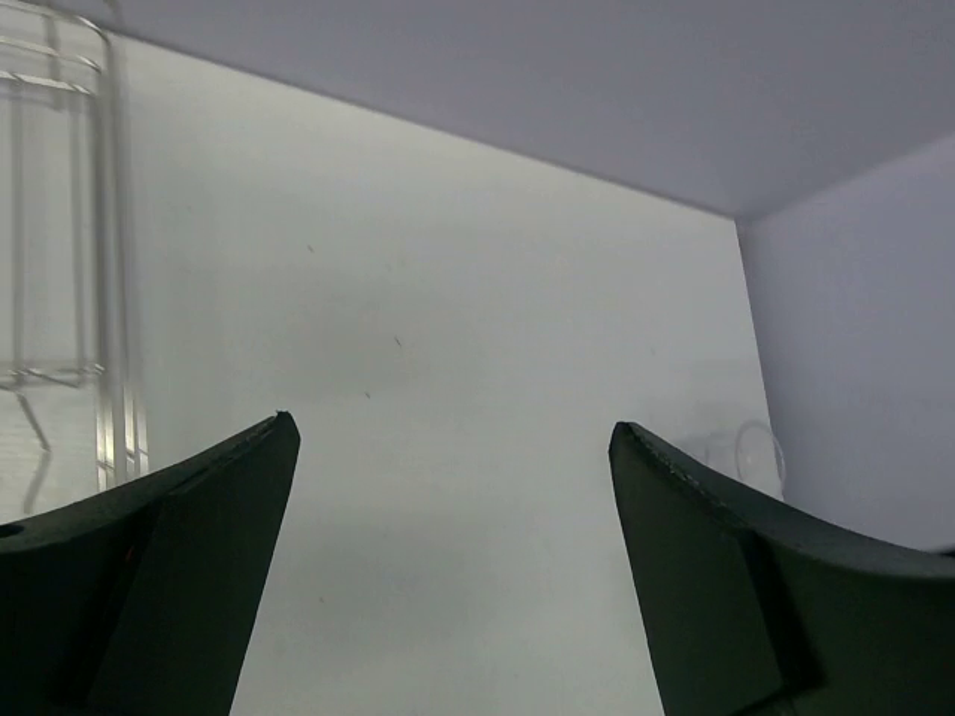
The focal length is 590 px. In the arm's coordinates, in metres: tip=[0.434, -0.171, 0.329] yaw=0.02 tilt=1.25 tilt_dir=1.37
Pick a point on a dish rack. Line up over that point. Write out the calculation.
Dish rack: pixel (67, 327)
Where the gripper would land: (222, 499)
Gap right in the picture ≈ -0.108 m
Gap up in the picture ≈ 0.103 m
Picture right, in the arm's axes = (cos(yaw), sin(yaw)) = (cos(0.02), sin(0.02)) = (1.000, 0.020)
Picture up, in the arm's axes = (-sin(yaw), cos(yaw)) = (-0.020, 1.000)
Move = gap right × picture right + gap up × picture up = -0.108 × (1.000, 0.020) + 0.103 × (-0.020, 1.000) = (-0.110, 0.101) m
New position = tip + move = (0.434, -0.171) + (-0.110, 0.101) = (0.324, -0.070) m
Distance to move = √((-0.110)² + 0.101²) = 0.149 m
Lined up before the move (within 0.02 m)? 0.149 ≥ 0.02, so no
